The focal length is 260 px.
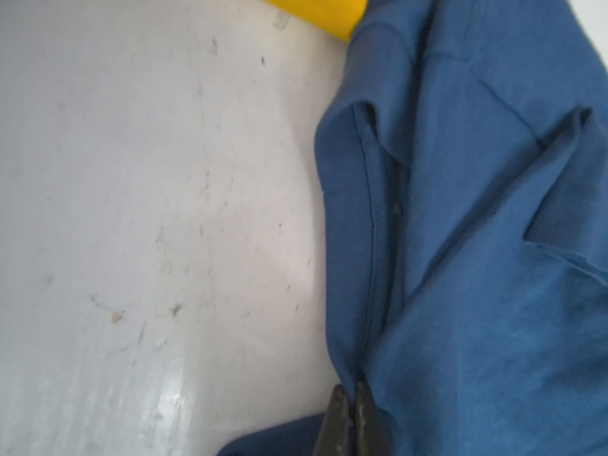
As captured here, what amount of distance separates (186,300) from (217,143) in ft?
0.160

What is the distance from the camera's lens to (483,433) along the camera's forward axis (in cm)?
10.7

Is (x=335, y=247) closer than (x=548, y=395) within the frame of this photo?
Yes

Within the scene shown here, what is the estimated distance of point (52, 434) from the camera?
81 millimetres

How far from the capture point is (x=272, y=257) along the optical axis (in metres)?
0.092

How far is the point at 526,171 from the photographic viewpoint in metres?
0.098

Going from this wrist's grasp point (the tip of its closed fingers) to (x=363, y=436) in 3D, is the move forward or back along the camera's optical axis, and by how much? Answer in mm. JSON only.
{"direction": "back", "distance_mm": 30}

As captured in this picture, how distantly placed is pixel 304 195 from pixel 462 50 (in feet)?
0.235

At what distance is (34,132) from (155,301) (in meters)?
0.053

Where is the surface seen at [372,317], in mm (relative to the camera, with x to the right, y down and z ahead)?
(27, 32, 94)

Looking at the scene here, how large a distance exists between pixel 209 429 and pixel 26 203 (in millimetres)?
85

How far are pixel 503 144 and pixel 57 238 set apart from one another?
0.511 ft

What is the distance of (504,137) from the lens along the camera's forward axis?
3.87 inches

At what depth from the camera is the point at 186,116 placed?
0.084 m

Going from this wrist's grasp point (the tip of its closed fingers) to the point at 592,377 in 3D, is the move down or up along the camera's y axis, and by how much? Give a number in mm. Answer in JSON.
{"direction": "down", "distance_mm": 21}

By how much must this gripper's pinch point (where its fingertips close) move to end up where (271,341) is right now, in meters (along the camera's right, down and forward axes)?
(-0.022, -0.015, 0.002)

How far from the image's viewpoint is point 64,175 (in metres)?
0.079

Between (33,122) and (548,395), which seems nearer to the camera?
(33,122)

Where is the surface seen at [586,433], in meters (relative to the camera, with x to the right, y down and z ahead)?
(0.160, 0.109, 0.123)

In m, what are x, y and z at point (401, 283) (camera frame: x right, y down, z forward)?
(0.037, 0.019, 0.091)

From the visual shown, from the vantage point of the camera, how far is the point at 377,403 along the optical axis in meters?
0.093

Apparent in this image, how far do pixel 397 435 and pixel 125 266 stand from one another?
11.1 centimetres

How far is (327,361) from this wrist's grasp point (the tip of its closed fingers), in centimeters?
0.9

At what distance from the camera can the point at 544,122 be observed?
0.103 m

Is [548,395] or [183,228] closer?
[183,228]
